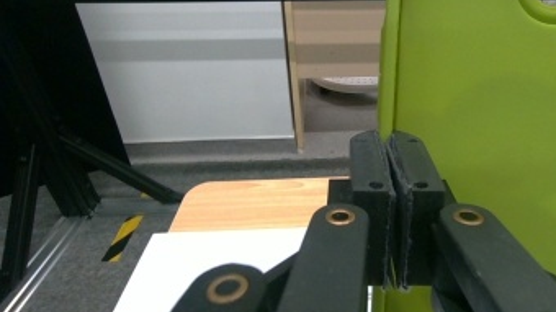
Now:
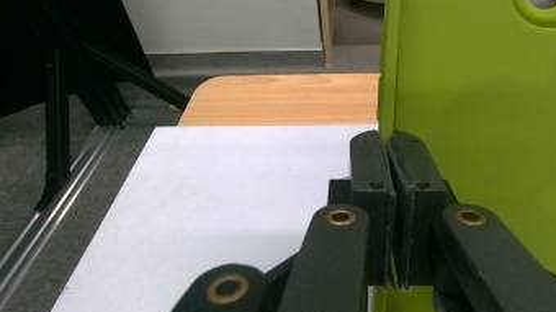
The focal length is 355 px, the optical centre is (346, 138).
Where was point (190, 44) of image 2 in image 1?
[167, 134]
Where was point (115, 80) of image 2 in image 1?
[88, 170]
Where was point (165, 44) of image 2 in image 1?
[143, 134]
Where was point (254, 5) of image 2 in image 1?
[231, 98]
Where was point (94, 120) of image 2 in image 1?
[59, 210]
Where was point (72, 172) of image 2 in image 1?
[29, 268]
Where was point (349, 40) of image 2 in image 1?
[320, 126]
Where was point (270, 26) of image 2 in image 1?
[246, 117]
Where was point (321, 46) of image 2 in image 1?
[293, 133]
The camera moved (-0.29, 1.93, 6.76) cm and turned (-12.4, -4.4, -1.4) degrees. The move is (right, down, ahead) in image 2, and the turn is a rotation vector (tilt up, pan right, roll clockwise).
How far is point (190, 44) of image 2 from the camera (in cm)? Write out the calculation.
In image 1: (167, 134)
Lens distortion: small
Corrected for the turn = (167, 134) rotated by (12.4, 4.4, 1.4) degrees = (197, 53)
Shift in y = 53 - 44 = 9 px, too small to triangulate
Estimated depth ≈ 135.7 cm
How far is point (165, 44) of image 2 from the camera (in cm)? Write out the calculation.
In image 1: (143, 134)
Lens distortion: small
Corrected for the turn = (143, 134) rotated by (12.4, 4.4, 1.4) degrees = (174, 53)
Shift in x = 174 - 165 = 9 px, too small to triangulate
Estimated depth ≈ 135.6 cm
